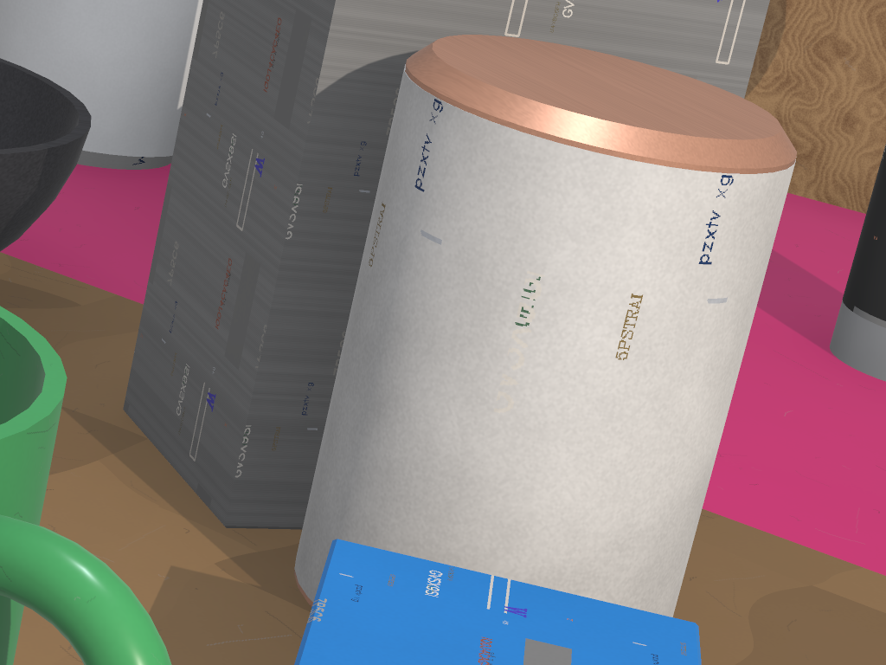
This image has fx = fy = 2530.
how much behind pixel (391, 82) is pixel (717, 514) Pixel (717, 514) is 9.5 centimetres farther back.
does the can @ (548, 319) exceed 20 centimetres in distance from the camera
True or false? true
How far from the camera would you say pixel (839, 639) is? Around 53.3 centimetres.
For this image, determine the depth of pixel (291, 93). Approximately 49.9 centimetres.
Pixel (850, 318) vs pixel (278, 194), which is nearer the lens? Pixel (278, 194) is nearer the lens.
